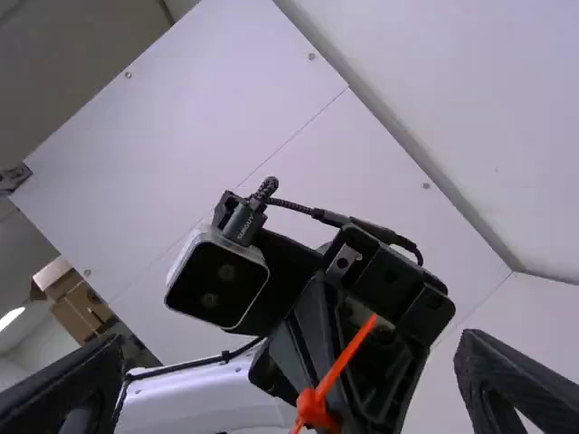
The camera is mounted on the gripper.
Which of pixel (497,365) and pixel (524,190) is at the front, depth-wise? Pixel (497,365).
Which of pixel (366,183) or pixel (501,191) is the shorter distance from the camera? Pixel (501,191).
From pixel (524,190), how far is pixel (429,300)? 606 mm.
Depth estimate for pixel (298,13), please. 860 mm.
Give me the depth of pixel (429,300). 172 mm.
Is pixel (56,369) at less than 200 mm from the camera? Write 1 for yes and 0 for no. 1
